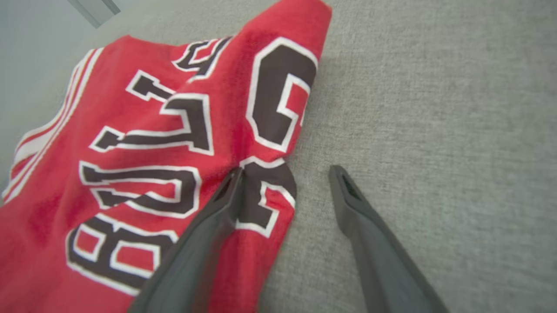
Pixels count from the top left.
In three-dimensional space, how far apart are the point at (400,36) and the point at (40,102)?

It's about 42.3 cm.

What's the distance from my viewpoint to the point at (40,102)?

27.5 cm from the camera.

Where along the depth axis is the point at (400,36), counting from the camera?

Its depth is about 11.8 cm.

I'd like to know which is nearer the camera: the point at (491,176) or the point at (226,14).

The point at (491,176) is nearer.

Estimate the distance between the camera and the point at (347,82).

Approximately 11.3 cm.

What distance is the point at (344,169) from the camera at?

About 9.0 cm.

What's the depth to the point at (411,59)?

Roughly 10.8 cm.

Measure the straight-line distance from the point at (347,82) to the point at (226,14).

Straight line: 15.5 cm.

